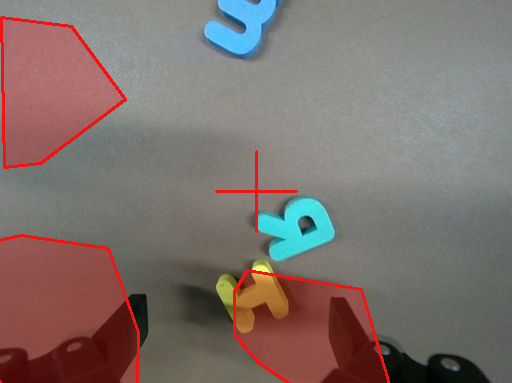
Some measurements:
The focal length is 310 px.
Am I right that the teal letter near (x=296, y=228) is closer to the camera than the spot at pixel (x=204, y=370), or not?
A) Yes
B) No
A) Yes
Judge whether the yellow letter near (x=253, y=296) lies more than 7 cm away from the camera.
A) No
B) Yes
B) Yes
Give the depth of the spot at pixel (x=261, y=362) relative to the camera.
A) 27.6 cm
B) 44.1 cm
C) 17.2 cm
C) 17.2 cm
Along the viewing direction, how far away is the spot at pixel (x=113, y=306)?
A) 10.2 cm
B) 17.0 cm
B) 17.0 cm
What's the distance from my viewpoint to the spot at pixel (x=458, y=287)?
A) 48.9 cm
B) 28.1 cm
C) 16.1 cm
C) 16.1 cm
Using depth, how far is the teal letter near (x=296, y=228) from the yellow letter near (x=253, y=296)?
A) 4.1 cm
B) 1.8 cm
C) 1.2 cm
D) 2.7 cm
A) 4.1 cm
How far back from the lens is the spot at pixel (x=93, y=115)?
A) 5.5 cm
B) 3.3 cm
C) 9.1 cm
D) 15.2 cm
D) 15.2 cm
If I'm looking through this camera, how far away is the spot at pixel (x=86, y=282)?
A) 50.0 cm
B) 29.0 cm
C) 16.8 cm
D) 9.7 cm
C) 16.8 cm
